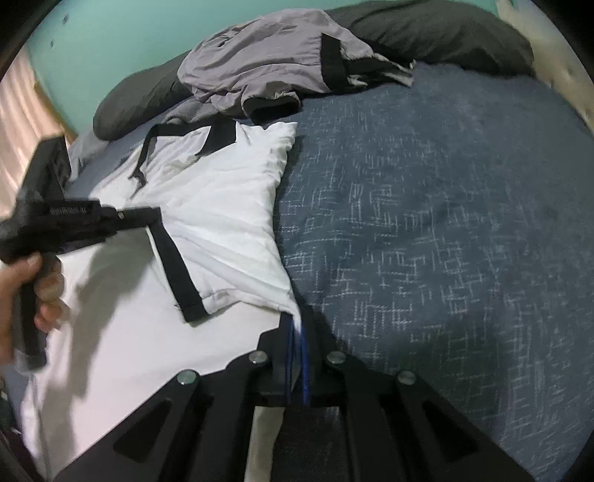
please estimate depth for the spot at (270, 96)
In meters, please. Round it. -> 0.26 meters.
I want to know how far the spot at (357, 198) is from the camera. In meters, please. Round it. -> 0.15 meters.
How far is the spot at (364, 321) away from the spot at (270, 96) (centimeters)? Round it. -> 31 centimeters.
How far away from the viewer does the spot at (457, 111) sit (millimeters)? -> 203 millimeters.
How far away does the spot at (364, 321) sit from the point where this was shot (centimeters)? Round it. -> 11 centimeters.
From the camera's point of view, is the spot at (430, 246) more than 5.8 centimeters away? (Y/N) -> Y.
